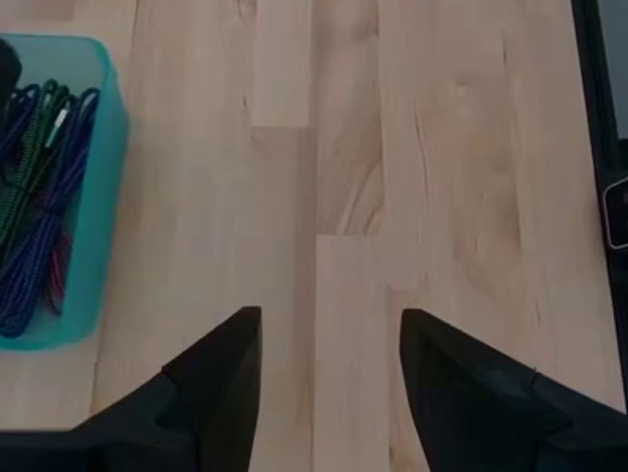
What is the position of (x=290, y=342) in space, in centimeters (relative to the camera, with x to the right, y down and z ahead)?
(-1.6, 6.9, 32.8)

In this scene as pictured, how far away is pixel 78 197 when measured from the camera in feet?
1.048

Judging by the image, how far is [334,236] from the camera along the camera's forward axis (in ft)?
1.142

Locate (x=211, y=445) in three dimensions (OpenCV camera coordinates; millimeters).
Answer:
(-13, 26, 63)

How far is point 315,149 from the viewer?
1.193ft

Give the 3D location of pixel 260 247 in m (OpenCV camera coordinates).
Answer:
(-0.037, 0.008, 0.343)

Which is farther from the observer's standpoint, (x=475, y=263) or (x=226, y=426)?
(x=475, y=263)

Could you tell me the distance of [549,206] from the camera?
36.5 cm

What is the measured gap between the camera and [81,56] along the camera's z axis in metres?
0.332

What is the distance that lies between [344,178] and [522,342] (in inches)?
6.34

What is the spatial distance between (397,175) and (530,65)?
0.138 metres

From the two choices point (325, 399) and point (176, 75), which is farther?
point (176, 75)

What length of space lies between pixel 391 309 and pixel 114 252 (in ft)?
0.614

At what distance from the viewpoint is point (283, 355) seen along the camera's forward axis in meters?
0.326

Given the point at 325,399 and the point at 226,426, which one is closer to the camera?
the point at 226,426

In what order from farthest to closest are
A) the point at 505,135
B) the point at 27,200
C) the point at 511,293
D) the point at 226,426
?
the point at 505,135, the point at 511,293, the point at 27,200, the point at 226,426

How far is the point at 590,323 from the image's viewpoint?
34.5cm

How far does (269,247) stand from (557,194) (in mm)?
206

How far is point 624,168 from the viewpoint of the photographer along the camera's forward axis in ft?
1.216

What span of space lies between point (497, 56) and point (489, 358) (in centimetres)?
36.6

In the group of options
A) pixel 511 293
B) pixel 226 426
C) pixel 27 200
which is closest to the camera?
pixel 226 426

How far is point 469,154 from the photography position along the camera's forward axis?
1.217 feet

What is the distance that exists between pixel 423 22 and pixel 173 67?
0.192 m
